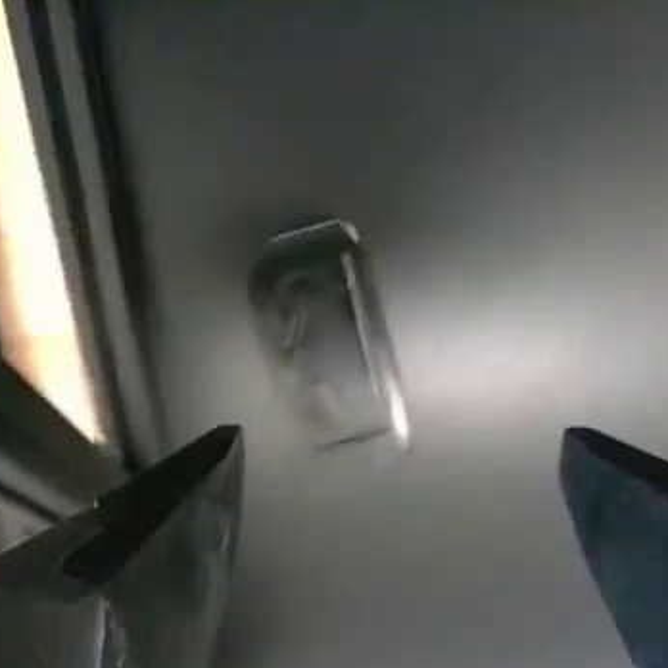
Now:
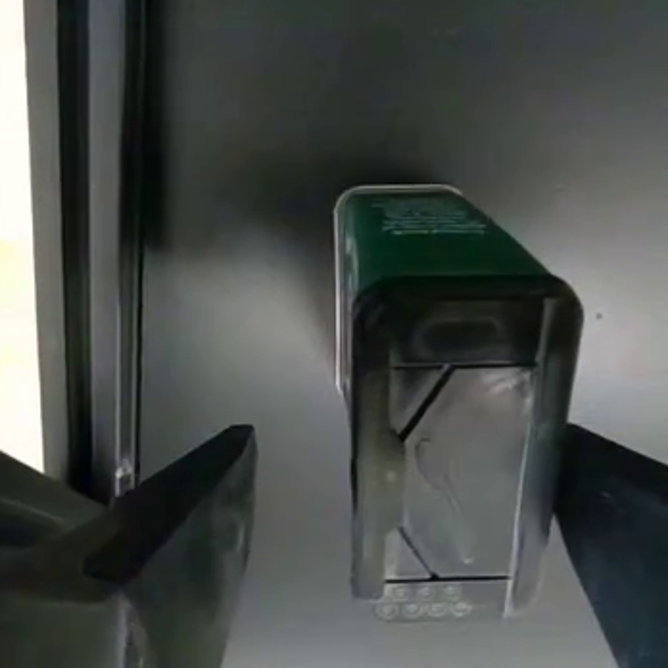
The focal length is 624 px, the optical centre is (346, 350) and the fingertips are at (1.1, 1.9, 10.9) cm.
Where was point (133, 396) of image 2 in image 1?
[157, 416]
